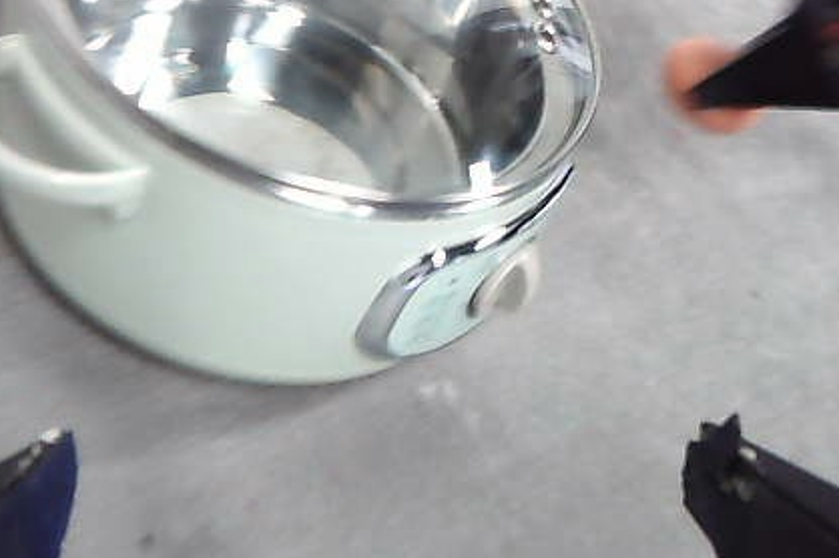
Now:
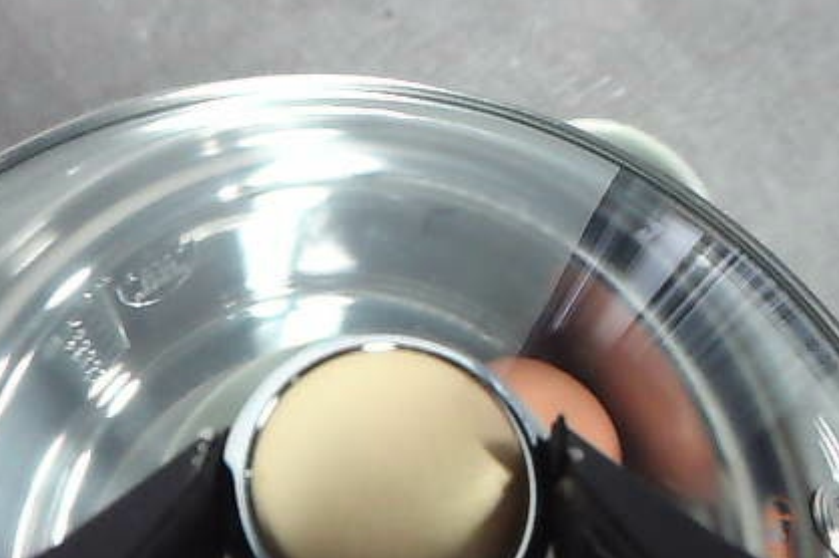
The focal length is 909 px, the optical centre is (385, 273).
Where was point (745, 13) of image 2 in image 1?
[588, 0]
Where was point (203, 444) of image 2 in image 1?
on the gripper
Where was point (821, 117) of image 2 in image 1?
[629, 67]
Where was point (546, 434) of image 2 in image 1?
on the gripper
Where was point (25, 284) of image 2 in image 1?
out of view
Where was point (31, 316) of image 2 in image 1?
out of view
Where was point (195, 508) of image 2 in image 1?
on the gripper
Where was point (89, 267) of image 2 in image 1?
out of view
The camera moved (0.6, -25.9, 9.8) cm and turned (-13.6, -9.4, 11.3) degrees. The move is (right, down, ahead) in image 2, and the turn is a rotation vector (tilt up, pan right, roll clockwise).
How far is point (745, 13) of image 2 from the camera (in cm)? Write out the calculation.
Same point in image 1: (588, 0)
Lens distortion: small
Corrected for the turn = (588, 0) rotated by (13.6, 9.4, -11.3) degrees = (694, -338)
Parallax in y = -338 − 13 = -351 px
Pixels from centre = -338 − 273 = -611 px
Depth = (focal length × move down − pixels from centre × move ahead) / parallax = (909 × (-25.9) − (-611) × 9.8) / (-351) = (-23543.1 − (-5987.8)) / (-351) = -17555.3 / (-351) = 50.0 cm
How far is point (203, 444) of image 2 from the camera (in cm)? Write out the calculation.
Same point in image 1: it moves with the camera, so can't triangulate
Depth by eye ≈ 12.3 cm
